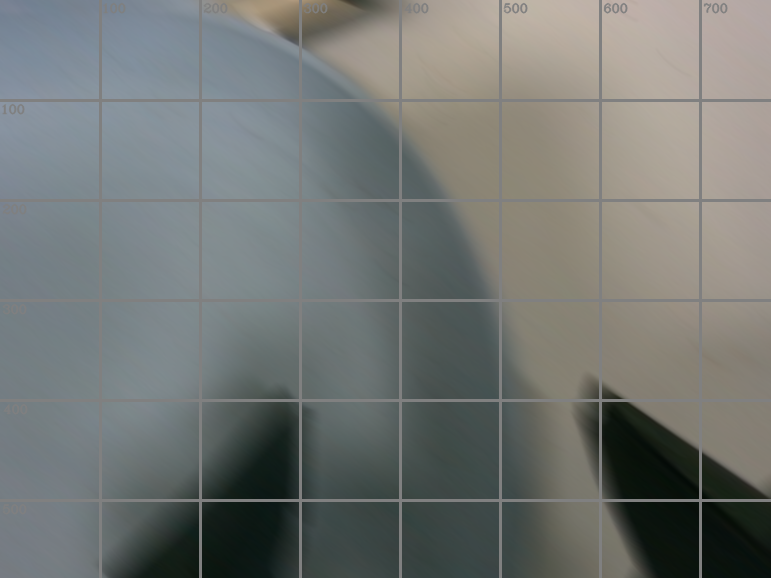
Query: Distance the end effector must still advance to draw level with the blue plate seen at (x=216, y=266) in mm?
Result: around 33 millimeters
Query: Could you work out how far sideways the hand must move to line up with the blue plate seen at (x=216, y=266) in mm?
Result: 51 millimeters left
